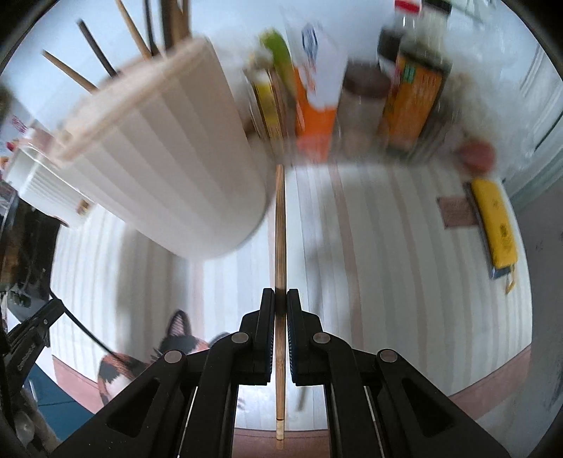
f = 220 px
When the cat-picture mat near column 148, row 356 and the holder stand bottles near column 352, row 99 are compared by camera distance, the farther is the cat-picture mat.
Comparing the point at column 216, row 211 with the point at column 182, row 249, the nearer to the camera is the point at column 216, row 211.
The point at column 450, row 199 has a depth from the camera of 0.266 m.
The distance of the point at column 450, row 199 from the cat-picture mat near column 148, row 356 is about 0.520 m.
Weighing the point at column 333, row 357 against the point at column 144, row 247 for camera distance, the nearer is the point at column 333, row 357.
